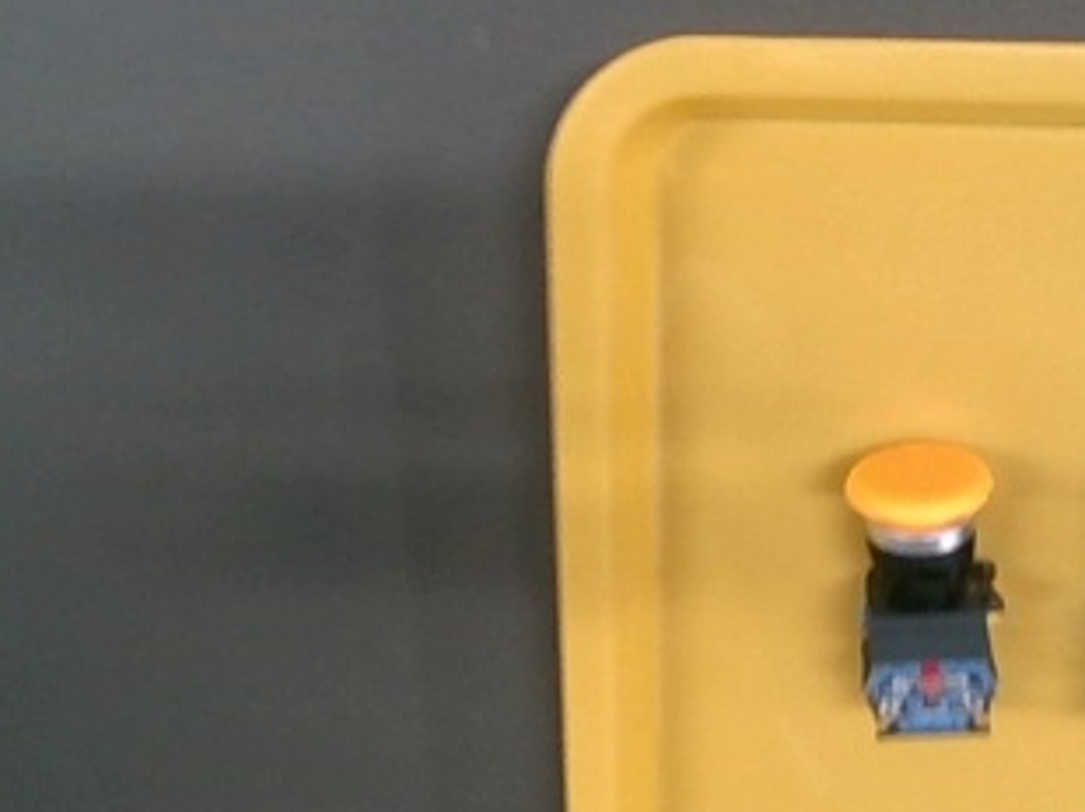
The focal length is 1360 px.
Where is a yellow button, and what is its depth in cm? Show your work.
Pixel: (922, 484)
Edges: (845, 486), (992, 486)
Size in pixels = 992 - 845 = 147 px
Actual size ≈ 3.9 cm
Depth = focal length · actual size / size in pixels = 1360 · 3.9 / 147 = 36.1 cm
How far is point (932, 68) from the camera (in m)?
0.325
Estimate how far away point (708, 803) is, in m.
0.431
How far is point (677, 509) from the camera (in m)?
0.396
